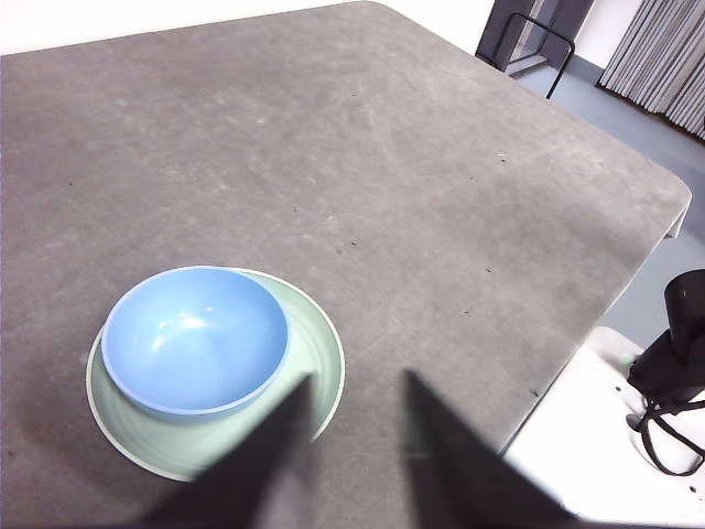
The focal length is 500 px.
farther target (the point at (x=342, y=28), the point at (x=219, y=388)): the point at (x=342, y=28)
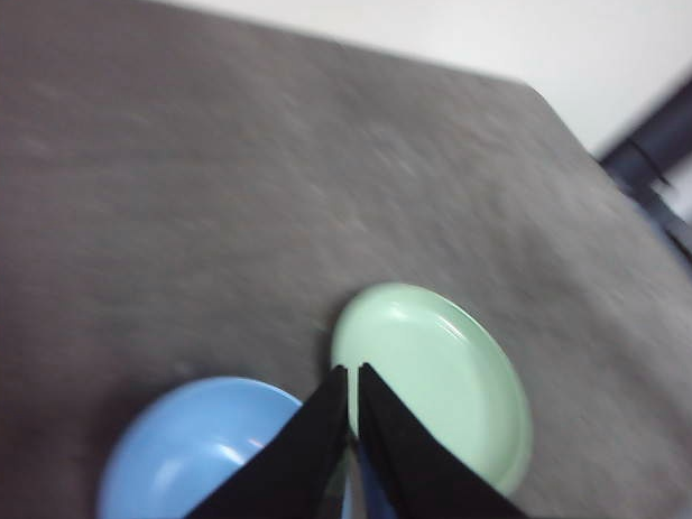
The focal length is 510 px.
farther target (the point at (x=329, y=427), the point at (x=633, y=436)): the point at (x=633, y=436)
